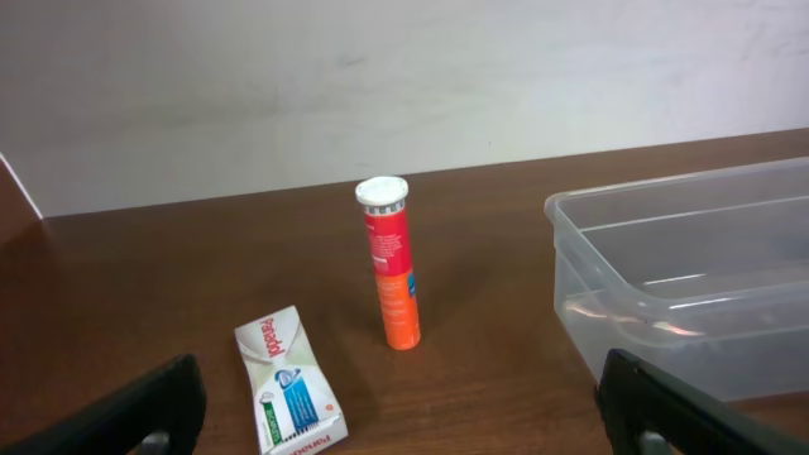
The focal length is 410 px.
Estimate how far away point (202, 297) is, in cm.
41.5
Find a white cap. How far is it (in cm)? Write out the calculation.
Position in the image: (381, 191)
Opposite edges: (355, 190), (407, 190)
Size in the image = 407 - 355 = 52 px
Actual size ~ 3.4 cm
Depth = focal length * actual size / size in the image = 410 * 3.4 / 52 = 26.8 cm
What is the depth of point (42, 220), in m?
0.636
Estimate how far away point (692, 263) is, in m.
0.349
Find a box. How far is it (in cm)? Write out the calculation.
Position in the image: (298, 415)
Opposite edges: (252, 396), (321, 373)
Size in the image = sqrt((321 - 252)**2 + (396 - 373)**2) = 73 px
Actual size ~ 4.5 cm
Depth = focal length * actual size / size in the image = 410 * 4.5 / 73 = 25.3 cm
